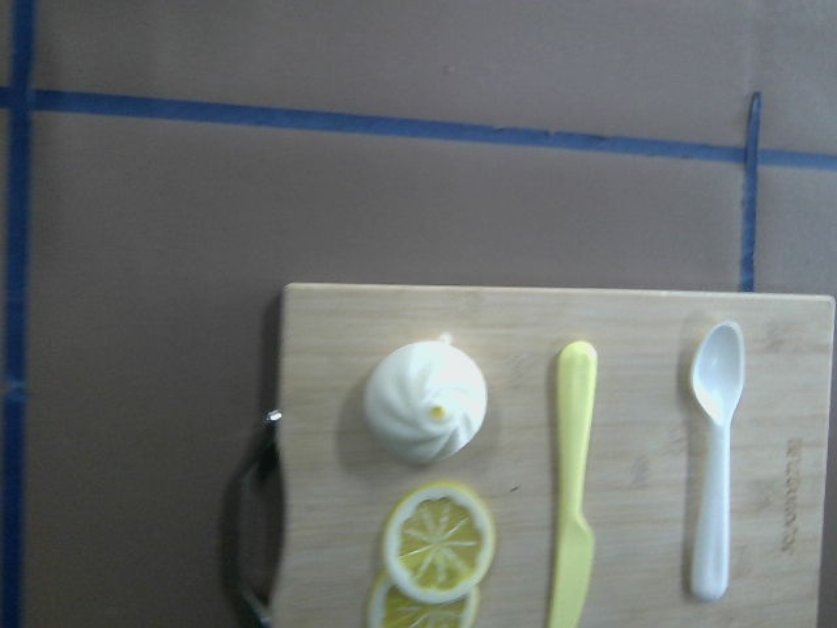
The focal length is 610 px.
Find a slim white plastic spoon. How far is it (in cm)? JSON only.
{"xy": [719, 359], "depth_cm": 35.4}
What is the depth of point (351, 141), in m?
0.315
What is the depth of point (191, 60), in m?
0.296
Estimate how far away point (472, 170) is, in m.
0.330
